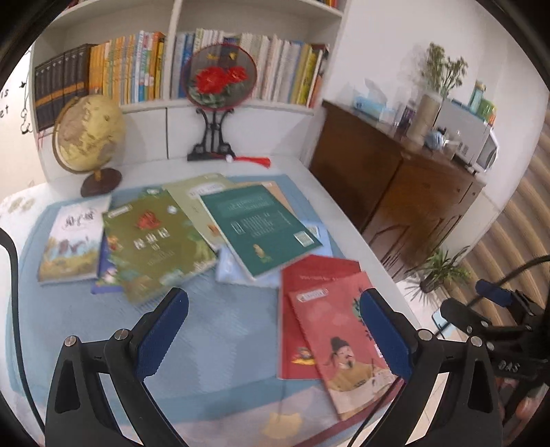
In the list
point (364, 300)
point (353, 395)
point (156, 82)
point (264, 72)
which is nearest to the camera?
point (364, 300)

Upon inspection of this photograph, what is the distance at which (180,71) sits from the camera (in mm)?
425

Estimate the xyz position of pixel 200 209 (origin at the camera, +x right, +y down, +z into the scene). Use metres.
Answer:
(-0.140, -0.037, 0.395)

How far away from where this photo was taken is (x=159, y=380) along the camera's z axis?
0.19 meters

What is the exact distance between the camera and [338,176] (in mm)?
637

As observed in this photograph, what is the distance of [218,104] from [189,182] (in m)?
0.24

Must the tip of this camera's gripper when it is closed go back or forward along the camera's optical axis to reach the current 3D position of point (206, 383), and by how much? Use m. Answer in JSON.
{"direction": "forward", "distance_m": 0.078}

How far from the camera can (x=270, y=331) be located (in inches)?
11.06

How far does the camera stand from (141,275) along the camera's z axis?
27.9cm

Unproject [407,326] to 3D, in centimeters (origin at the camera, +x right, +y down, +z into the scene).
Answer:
(5.6, 4.1, 6.8)

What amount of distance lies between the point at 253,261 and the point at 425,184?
0.55 m

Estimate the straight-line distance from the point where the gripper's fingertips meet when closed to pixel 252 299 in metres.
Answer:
0.20

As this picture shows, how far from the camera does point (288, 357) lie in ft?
0.82

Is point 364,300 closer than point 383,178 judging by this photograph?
Yes

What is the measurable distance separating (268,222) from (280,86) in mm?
483

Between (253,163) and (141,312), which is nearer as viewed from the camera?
(141,312)

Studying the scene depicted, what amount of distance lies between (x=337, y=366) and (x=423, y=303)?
1.54 m

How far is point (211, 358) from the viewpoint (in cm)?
23.5

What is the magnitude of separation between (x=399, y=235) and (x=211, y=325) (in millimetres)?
736

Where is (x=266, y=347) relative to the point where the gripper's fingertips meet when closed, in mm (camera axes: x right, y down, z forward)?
(-9, 130, 131)

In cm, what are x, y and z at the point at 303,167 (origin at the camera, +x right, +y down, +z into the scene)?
(10.2, -20.5, 68.3)

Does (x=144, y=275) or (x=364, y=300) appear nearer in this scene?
(x=364, y=300)

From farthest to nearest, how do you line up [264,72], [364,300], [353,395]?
[264,72] → [353,395] → [364,300]

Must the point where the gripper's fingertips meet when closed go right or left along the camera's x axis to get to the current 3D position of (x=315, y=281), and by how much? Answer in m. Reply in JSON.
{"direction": "right", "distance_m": 0.072}

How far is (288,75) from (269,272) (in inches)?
23.98

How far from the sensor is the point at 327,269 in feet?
1.21

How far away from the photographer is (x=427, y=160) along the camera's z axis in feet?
1.35
